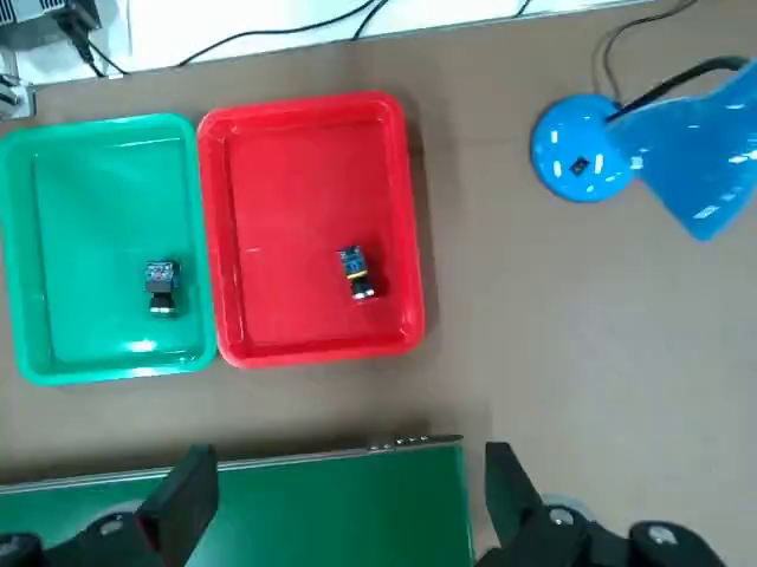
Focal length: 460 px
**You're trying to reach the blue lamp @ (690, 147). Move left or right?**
Right

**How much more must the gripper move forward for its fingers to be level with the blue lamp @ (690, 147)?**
0.154 meters

